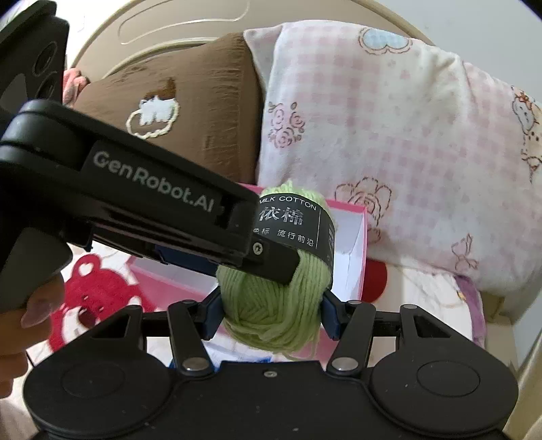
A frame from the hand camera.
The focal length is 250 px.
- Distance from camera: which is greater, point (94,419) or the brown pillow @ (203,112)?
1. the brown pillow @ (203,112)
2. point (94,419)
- 1
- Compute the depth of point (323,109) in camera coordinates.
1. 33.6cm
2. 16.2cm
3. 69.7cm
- 1
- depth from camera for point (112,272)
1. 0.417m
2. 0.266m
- 1
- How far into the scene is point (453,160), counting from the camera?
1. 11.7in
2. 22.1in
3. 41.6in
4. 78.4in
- 1
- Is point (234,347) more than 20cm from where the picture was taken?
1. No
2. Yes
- 2
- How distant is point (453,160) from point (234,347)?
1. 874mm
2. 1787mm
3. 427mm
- 3
